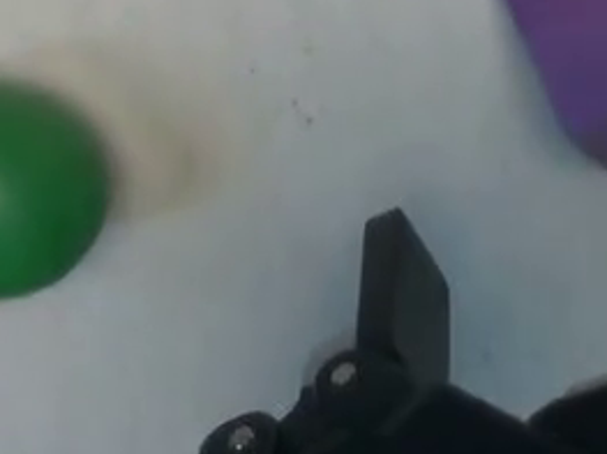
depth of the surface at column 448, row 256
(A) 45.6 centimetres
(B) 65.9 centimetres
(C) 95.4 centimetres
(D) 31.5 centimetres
D
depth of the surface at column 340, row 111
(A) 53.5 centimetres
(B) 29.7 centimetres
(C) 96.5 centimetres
B
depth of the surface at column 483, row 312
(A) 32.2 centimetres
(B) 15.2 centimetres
A
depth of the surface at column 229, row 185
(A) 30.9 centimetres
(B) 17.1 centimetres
A
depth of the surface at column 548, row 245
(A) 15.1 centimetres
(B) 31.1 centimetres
B
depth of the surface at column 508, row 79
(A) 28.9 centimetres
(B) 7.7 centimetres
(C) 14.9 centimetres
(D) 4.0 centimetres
A
